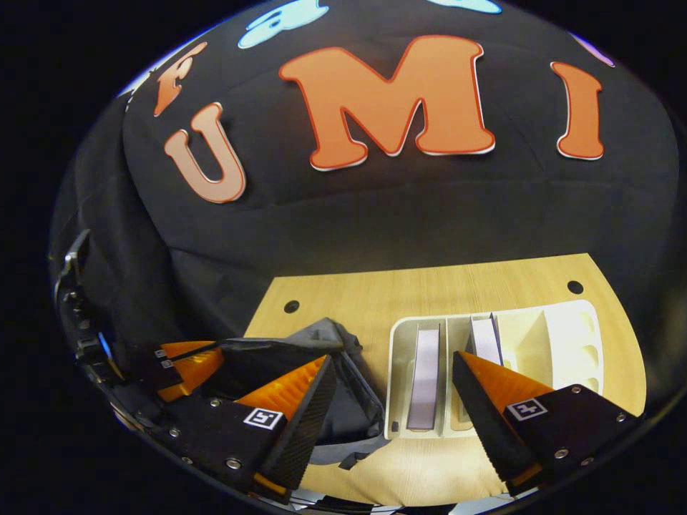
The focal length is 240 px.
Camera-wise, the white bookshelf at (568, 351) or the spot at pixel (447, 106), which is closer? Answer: The white bookshelf at (568, 351).
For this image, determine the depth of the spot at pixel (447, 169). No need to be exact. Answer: 387 mm.
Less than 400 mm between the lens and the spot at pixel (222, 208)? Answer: No.
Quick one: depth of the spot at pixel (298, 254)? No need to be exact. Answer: 686 mm.
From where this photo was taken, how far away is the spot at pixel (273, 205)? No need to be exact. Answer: 548 mm.
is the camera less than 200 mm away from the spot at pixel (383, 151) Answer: No.
